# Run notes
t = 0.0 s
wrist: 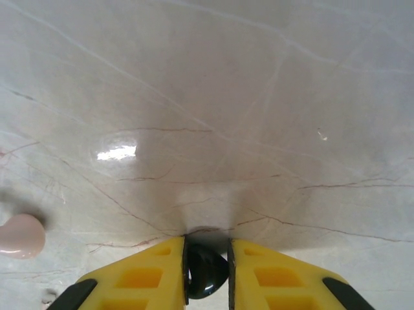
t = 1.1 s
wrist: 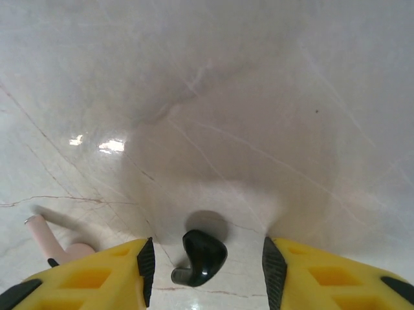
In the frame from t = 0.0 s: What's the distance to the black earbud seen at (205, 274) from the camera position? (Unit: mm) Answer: 86 millimetres
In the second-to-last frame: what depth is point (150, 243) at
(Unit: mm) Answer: 94 millimetres
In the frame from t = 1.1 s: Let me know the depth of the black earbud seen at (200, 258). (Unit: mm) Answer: 88 millimetres
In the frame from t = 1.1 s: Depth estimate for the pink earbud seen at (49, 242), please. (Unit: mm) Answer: 95 millimetres
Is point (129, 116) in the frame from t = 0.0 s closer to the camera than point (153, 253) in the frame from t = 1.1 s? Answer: yep
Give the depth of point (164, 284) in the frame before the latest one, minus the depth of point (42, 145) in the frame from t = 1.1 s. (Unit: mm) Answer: -21 millimetres
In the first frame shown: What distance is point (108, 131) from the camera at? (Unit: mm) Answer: 67 millimetres
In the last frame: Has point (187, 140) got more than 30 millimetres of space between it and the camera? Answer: yep
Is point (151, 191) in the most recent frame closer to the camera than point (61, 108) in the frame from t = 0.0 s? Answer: nope
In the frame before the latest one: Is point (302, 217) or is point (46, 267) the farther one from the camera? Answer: point (46, 267)
